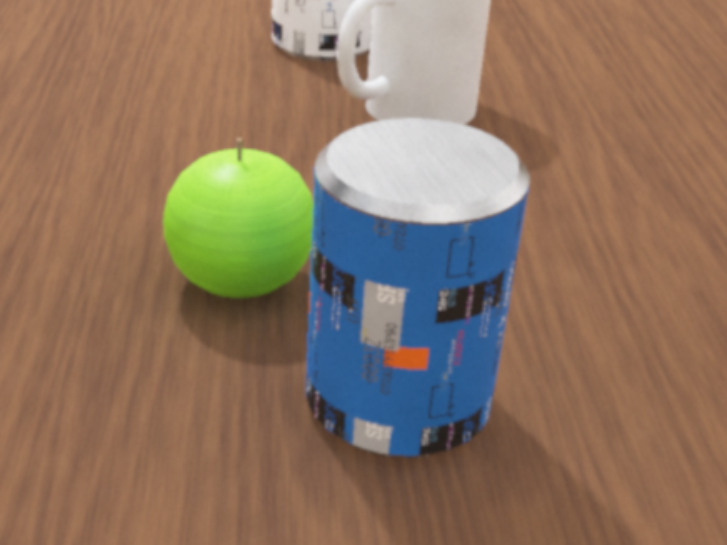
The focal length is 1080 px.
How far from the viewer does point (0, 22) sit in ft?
2.575

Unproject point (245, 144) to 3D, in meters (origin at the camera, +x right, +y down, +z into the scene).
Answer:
(-0.069, -0.075, 0.634)

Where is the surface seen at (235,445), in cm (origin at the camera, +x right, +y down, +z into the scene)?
(-4.9, 6.7, 41.3)

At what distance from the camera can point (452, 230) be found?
1.171 feet

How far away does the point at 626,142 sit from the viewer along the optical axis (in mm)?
658

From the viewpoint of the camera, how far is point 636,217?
1.912 feet

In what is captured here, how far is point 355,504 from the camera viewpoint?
1.286ft

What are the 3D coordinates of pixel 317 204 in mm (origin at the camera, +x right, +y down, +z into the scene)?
(-16, -24, 380)

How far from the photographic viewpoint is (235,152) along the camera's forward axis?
48.4 centimetres

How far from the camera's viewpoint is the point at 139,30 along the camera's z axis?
78.1 centimetres

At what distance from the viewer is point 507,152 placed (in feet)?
1.280

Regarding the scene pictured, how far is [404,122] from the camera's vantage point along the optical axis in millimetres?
407
